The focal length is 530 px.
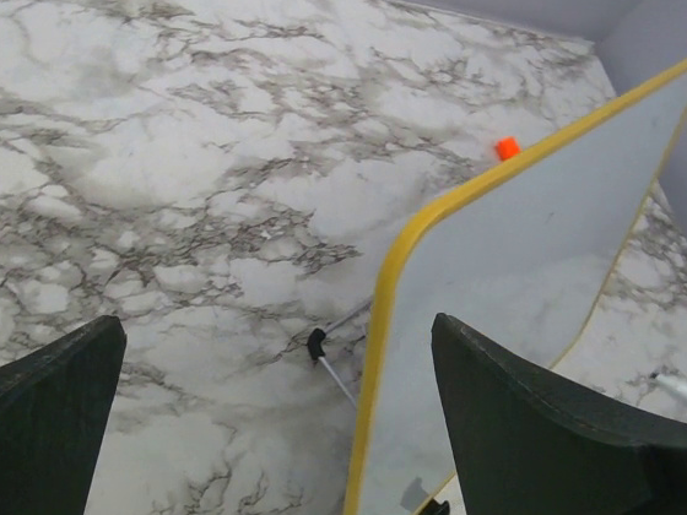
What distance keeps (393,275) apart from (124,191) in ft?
0.94

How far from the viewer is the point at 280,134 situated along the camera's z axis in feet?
1.61

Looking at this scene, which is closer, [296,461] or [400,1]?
[296,461]

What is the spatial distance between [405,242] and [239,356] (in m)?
0.24

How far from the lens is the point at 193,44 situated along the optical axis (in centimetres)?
48.1

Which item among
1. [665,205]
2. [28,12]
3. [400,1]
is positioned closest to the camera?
[28,12]

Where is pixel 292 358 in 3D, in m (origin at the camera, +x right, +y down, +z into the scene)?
(-0.040, 0.079, 0.412)

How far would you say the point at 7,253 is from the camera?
1.102 ft

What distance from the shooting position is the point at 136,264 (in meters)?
0.38

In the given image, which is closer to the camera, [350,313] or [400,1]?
[350,313]

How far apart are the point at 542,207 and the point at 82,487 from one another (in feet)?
0.75

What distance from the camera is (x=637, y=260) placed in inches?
27.54

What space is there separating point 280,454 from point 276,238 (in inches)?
6.76

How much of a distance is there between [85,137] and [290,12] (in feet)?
0.91

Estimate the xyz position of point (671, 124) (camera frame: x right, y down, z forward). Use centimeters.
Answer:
(23.2, -9.5, 39.3)

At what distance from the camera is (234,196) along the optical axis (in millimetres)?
441

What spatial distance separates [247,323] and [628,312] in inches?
18.77

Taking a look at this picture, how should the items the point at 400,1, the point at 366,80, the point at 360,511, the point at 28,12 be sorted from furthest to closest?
the point at 400,1
the point at 366,80
the point at 28,12
the point at 360,511

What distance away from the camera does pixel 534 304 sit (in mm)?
343

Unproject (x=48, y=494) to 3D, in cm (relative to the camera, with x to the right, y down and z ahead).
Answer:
(-5.8, 4.6, 9.8)

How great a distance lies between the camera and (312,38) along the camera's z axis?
0.56 meters

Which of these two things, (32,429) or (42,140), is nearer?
(32,429)

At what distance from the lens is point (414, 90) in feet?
2.01
